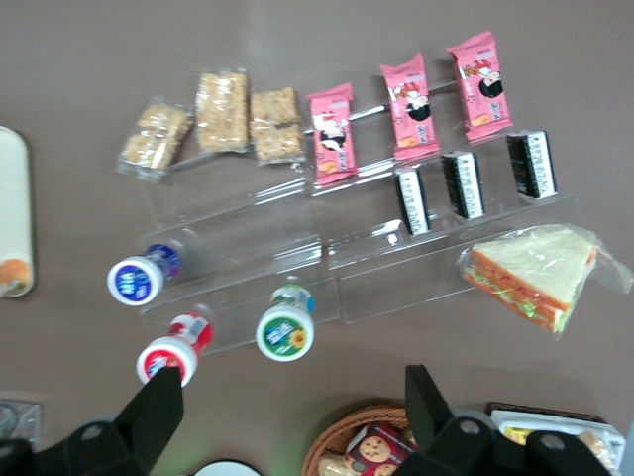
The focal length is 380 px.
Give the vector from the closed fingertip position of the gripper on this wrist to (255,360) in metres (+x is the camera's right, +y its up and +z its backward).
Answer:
(-0.101, -0.151, -0.484)

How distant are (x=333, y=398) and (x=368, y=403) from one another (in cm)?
6.0

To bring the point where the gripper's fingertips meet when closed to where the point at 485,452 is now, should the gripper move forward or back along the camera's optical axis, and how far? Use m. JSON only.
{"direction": "back", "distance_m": 0.068}

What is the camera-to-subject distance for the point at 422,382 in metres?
0.12

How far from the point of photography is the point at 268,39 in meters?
0.53

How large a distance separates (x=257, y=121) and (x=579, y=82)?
0.45 meters

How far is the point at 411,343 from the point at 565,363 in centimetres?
25.8

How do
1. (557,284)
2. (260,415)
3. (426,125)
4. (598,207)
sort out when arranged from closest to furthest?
(557,284), (426,125), (598,207), (260,415)

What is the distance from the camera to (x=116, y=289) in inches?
17.03

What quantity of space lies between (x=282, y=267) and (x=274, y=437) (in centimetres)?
31.7

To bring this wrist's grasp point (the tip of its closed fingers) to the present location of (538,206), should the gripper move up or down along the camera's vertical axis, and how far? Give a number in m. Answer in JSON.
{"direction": "up", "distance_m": 0.089}

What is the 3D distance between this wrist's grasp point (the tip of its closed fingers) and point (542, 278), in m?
0.30

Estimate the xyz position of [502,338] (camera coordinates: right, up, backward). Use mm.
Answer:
(296, -163, -619)

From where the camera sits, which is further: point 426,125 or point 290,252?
point 290,252

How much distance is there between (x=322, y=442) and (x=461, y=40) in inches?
25.24

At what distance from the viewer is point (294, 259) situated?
592 millimetres

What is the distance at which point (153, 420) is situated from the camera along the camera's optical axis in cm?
11.6

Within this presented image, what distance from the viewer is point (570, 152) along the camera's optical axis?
0.55 metres

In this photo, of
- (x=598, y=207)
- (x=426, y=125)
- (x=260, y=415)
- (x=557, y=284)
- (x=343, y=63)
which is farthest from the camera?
(x=260, y=415)

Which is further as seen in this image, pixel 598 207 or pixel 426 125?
pixel 598 207

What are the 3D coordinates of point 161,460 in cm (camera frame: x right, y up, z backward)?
(-28.9, -40.3, -68.6)

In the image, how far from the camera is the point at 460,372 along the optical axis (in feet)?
2.08

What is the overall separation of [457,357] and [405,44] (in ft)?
1.61

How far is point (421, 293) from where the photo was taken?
60.5 cm

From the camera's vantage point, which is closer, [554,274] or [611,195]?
[554,274]

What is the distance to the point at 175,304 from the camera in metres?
0.47

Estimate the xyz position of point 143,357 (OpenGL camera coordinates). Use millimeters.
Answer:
(-180, -120, -382)
